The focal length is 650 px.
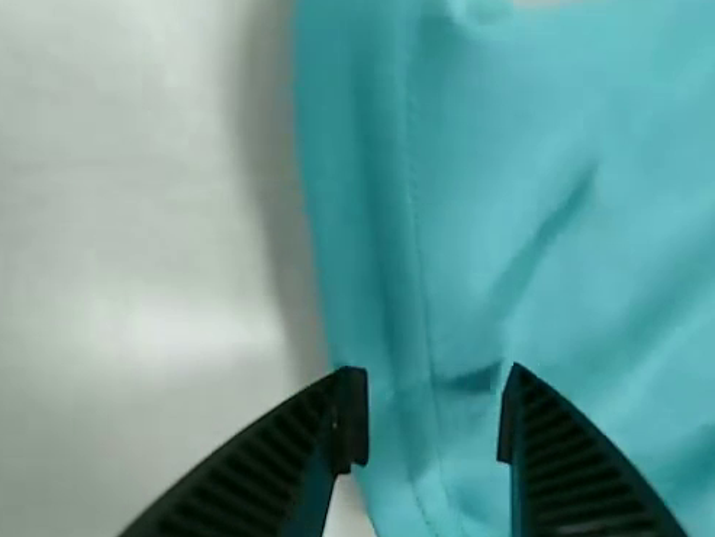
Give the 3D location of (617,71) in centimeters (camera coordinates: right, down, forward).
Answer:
(4.5, -3.4, 11.2)

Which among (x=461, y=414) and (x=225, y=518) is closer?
(x=225, y=518)

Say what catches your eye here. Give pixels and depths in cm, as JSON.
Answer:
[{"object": "teal shirt", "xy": [615, 211], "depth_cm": 12.4}]

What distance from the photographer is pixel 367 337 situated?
0.135 m

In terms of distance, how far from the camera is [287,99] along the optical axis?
0.387 feet

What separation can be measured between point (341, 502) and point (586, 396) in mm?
69

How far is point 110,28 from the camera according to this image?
112 millimetres

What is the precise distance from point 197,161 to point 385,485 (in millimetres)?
84

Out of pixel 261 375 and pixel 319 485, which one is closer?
pixel 319 485

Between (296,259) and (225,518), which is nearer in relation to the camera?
(225,518)

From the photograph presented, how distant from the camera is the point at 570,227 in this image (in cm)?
12.5

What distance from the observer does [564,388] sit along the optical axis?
0.465 feet

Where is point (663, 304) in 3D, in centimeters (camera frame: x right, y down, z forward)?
(6.4, 0.7, 13.4)

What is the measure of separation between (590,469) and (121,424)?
0.107 meters

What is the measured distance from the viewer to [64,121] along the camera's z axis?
0.392ft

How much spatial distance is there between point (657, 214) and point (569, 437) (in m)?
0.050

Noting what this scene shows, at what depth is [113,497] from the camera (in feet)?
0.545

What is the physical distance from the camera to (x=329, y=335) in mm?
137
